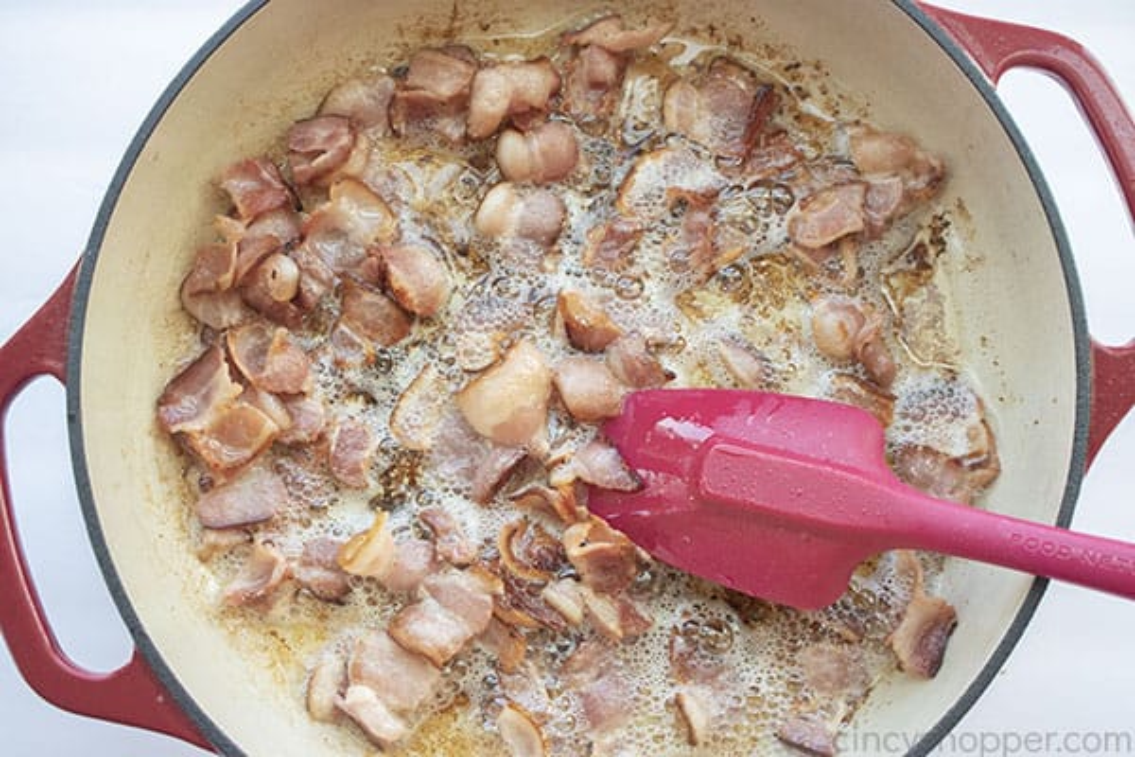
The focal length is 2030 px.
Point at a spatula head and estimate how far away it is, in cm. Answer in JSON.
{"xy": [725, 527], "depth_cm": 54.3}
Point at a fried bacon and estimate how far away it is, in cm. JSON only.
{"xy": [509, 93], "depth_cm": 57.5}
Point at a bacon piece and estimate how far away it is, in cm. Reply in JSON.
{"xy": [922, 627], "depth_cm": 56.6}
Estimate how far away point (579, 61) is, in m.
0.586
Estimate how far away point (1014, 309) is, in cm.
57.7
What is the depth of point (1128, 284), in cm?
60.3
